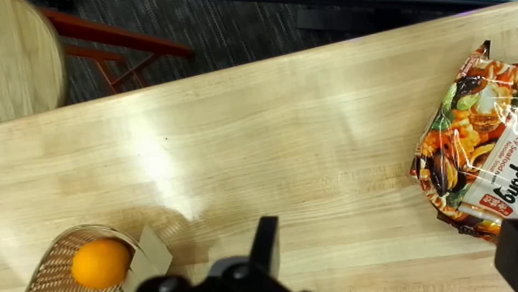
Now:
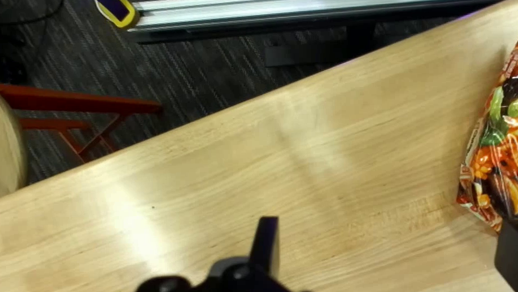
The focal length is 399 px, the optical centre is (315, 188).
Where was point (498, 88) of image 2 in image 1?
[454, 84]
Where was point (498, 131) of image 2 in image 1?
[447, 119]
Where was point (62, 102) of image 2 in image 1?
[103, 35]
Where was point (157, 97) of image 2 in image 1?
[190, 42]
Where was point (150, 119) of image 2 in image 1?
[181, 62]
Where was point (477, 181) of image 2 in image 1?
[423, 158]
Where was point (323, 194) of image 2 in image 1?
[303, 149]
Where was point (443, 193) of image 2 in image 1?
[399, 164]
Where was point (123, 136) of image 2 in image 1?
[154, 74]
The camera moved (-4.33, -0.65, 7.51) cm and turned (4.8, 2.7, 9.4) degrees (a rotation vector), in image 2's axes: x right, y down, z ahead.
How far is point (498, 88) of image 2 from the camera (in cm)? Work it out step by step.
Match in image 1: (454, 84)
Lens distortion: small
With the camera's turn undone = (454, 84) rotated by (-4.8, -2.7, -9.4) degrees = (415, 101)
Disparity in x = 415 − 498 = -83 px
Pixels from centre = 415 − 315 = 100 px
Depth = (focal length × move right − pixels from centre × move ahead) / disparity = (399 × (-4.33) − 100 × 7.51) / (-83) = (-1727.67 − 751) / (-83) = -2478.67 / (-83) = 29.9 cm
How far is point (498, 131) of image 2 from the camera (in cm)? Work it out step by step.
Match in image 1: (447, 119)
Lens distortion: small
With the camera's turn undone = (447, 119) rotated by (-4.8, -2.7, -9.4) degrees = (415, 135)
Disparity in x = 415 − 498 = -83 px
Pixels from centre = 415 − 315 = 100 px
Depth = (focal length × move right − pixels from centre × move ahead) / disparity = (399 × (-4.33) − 100 × 7.51) / (-83) = (-1727.67 − 751) / (-83) = -2478.67 / (-83) = 29.9 cm
